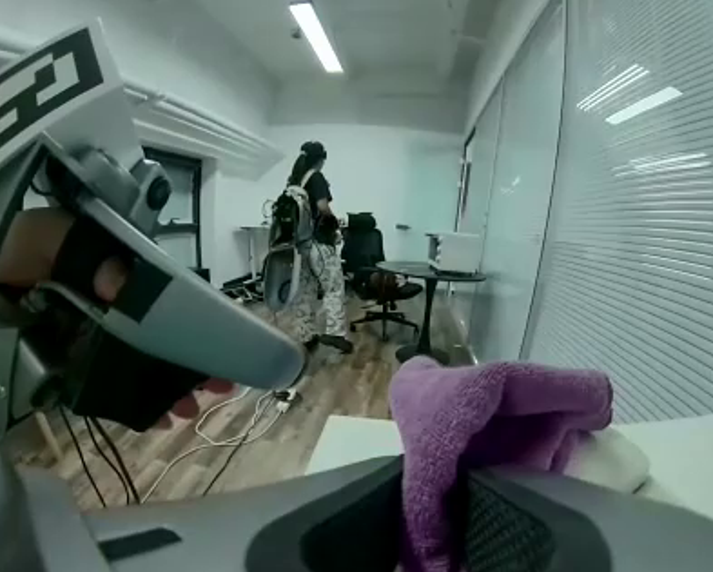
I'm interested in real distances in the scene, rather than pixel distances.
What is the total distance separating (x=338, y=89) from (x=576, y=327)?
15.257 ft

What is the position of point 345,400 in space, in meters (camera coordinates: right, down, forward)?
(-0.085, 0.680, 1.586)

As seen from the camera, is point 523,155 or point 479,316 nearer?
point 523,155

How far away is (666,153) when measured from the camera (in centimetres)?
35.0

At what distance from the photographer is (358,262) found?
3005mm

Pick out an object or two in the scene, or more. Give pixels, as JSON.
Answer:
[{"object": "purple cloth", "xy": [488, 404]}]

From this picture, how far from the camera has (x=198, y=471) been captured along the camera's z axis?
105.0 centimetres

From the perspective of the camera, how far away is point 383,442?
0.231m

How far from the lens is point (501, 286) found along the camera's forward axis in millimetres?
1522

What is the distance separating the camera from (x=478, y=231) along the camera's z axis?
235.3 centimetres

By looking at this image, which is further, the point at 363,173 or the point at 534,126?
the point at 363,173

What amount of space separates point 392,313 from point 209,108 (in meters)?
3.326

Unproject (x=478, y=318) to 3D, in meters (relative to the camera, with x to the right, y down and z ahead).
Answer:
(0.965, 0.255, 2.033)

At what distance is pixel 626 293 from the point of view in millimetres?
476

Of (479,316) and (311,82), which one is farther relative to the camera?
(311,82)

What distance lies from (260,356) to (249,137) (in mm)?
4119

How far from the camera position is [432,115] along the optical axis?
3736 millimetres

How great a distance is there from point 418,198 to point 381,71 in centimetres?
208.8
